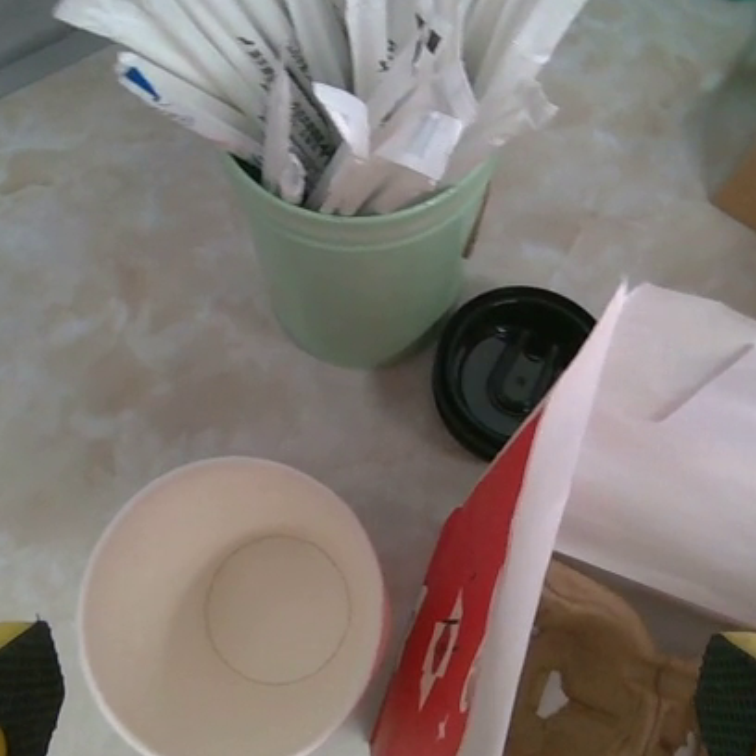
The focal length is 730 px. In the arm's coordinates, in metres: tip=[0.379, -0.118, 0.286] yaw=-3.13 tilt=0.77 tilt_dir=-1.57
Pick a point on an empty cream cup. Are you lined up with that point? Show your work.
Empty cream cup: at (238, 616)
Where the gripper would land if lowered straight down: (372, 651)
Gap right in the picture ≈ -0.056 m
Gap up in the picture ≈ 0.013 m
Picture right, in the arm's axes = (cos(yaw), sin(yaw)) = (cos(-3.13), sin(-3.13)) = (-1.000, -0.012)
Picture up, in the arm's axes = (-sin(yaw), cos(yaw)) = (0.012, -1.000)
Move = gap right · picture right + gap up · picture up = -0.056 · (-1.000, -0.012) + 0.013 · (0.012, -1.000) = (0.056, -0.012) m
Goal = tip + move = (0.379, -0.118) + (0.056, -0.012) = (0.435, -0.130) m
Length of the move = √(0.056² + (-0.012)²) = 0.057 m
Lined up (within 0.02 m)? 0.057 ≥ 0.02, so no
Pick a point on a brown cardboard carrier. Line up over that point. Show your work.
Brown cardboard carrier: at (608, 738)
Where the gripper would land if lowered straight down: (372, 651)
Gap right in the picture ≈ 0.106 m
Gap up in the picture ≈ -0.037 m
Picture right, in the arm's axes = (cos(yaw), sin(yaw)) = (cos(-3.13), sin(-3.13)) = (-1.000, -0.012)
Picture up, in the arm's axes = (-sin(yaw), cos(yaw)) = (0.012, -1.000)
Move = gap right · picture right + gap up · picture up = 0.106 · (-1.000, -0.012) + (-0.037) · (0.012, -1.000) = (-0.106, 0.036) m
Goal = tip + move = (0.379, -0.118) + (-0.106, 0.036) = (0.273, -0.082) m
Length of the move = √((-0.106)² + 0.036²) = 0.112 m
Lined up already (within 0.02 m)? 0.112 ≥ 0.02, so no
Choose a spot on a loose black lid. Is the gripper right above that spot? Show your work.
Loose black lid: at (506, 365)
Where the gripper would land if lowered straight down: (372, 651)
Gap right in the picture ≈ 0.068 m
Gap up in the picture ≈ 0.135 m
Picture right, in the arm's axes = (cos(yaw), sin(yaw)) = (cos(-3.13), sin(-3.13)) = (-1.000, -0.012)
Picture up, in the arm's axes = (-sin(yaw), cos(yaw)) = (0.012, -1.000)
Move = gap right · picture right + gap up · picture up = 0.068 · (-1.000, -0.012) + 0.135 · (0.012, -1.000) = (-0.066, -0.136) m
Goal = tip + move = (0.379, -0.118) + (-0.066, -0.136) = (0.313, -0.254) m
Length of the move = √((-0.066)² + (-0.136)²) = 0.151 m
Lined up (within 0.02 m)? 0.151 ≥ 0.02, so no
